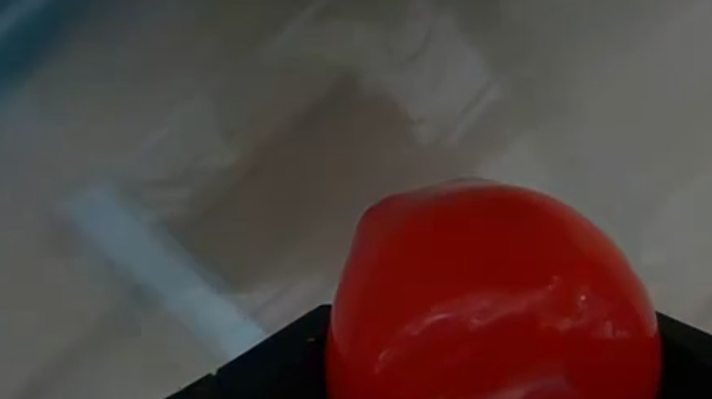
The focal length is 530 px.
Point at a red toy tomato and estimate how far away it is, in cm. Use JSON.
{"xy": [494, 343], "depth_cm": 7.6}
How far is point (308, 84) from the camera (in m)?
0.128
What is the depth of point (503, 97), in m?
0.141
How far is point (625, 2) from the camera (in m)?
0.143
